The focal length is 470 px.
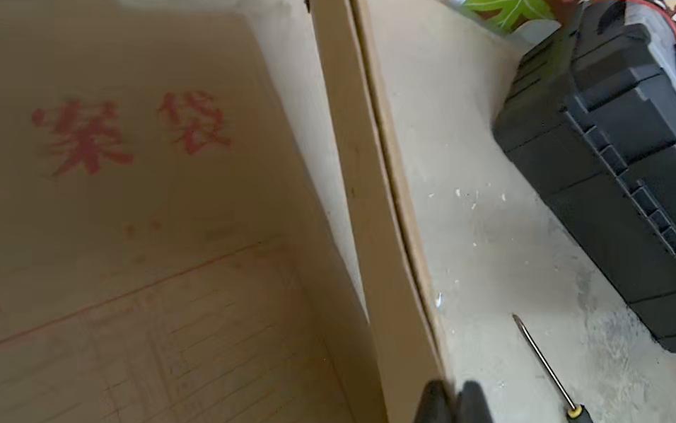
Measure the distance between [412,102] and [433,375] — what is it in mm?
373

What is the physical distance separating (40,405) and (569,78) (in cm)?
41.7

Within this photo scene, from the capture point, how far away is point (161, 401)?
0.880ft

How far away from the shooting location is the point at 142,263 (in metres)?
0.28

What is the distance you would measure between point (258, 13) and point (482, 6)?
1.169 ft

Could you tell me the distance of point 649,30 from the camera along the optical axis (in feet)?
1.26

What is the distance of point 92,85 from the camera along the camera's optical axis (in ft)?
0.96

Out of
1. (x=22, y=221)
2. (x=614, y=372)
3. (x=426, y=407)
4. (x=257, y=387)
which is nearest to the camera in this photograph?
(x=426, y=407)

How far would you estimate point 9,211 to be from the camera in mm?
259

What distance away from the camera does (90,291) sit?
26.6cm

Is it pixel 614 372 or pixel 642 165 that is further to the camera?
pixel 614 372

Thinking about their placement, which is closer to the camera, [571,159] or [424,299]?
[424,299]

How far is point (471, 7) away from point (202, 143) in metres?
0.44

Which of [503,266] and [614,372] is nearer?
[503,266]

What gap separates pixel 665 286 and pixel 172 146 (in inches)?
20.83

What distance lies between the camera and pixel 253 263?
0.31 metres

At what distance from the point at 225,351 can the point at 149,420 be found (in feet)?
0.14

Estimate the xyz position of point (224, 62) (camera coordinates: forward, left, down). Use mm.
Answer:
(343, 74, -97)

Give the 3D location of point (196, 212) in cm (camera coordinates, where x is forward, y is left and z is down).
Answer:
(30.2, 7.6, -0.2)

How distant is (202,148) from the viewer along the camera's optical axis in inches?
12.40

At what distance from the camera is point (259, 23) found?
37.5cm

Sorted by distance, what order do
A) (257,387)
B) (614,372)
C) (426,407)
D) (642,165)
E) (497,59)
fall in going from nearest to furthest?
(426,407)
(257,387)
(642,165)
(614,372)
(497,59)

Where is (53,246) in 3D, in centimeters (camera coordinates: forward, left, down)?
(26.3, 12.5, 1.2)
